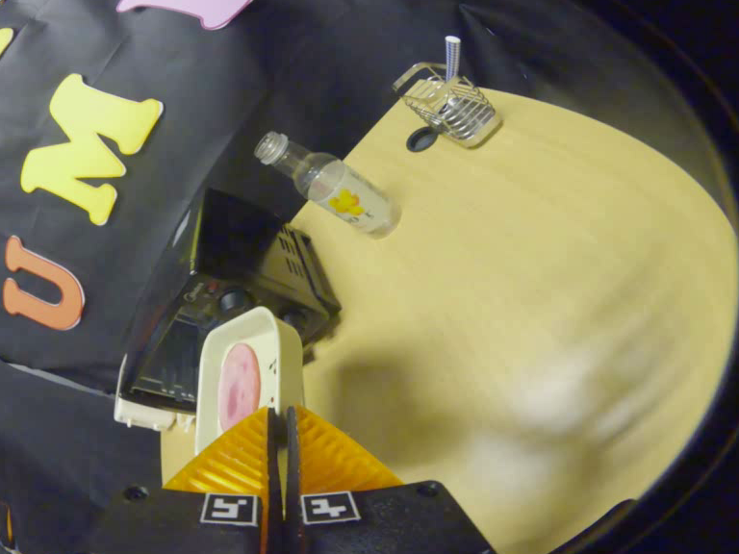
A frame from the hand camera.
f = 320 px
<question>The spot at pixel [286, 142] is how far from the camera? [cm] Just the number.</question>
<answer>28.2</answer>
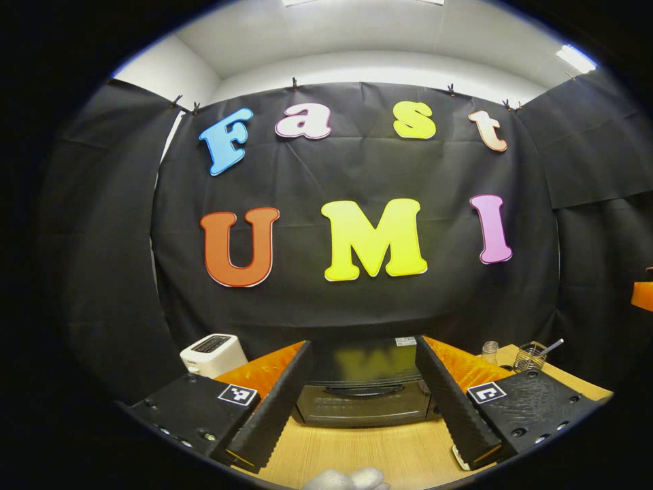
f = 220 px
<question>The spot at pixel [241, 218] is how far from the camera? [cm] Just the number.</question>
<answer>70.5</answer>
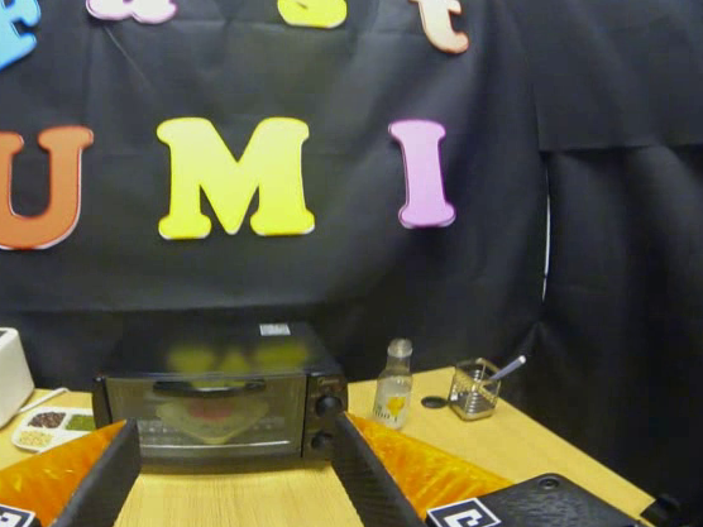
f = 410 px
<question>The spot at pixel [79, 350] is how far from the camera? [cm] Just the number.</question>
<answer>65.6</answer>
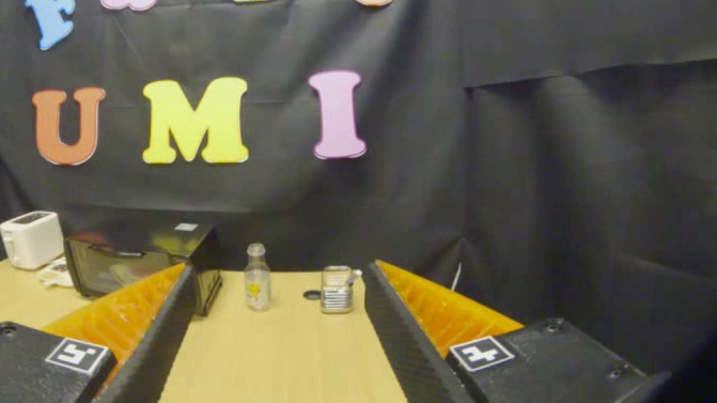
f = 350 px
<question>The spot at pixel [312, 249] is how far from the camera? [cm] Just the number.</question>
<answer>112.5</answer>
